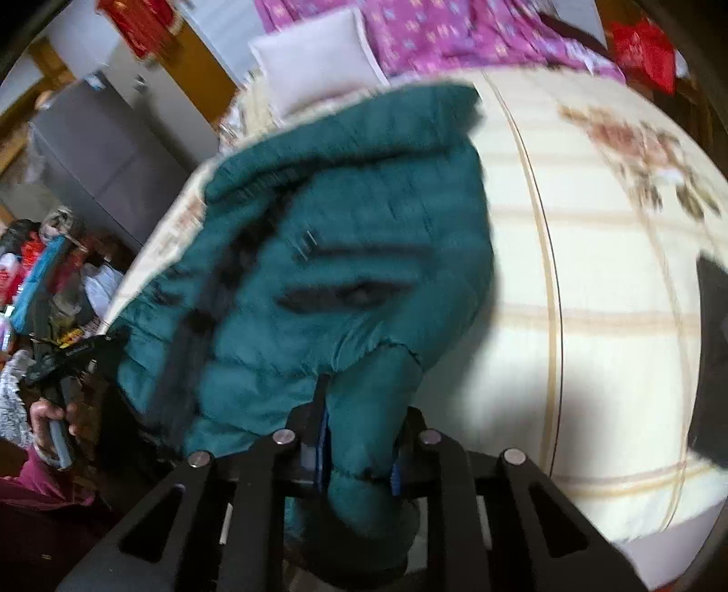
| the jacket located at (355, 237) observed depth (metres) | 0.207 |
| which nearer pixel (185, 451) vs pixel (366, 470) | pixel (366, 470) |
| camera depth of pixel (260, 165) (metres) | 0.323 |
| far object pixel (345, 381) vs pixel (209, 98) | pixel (209, 98) |
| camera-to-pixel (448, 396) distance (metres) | 0.147 |
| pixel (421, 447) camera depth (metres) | 0.073 |
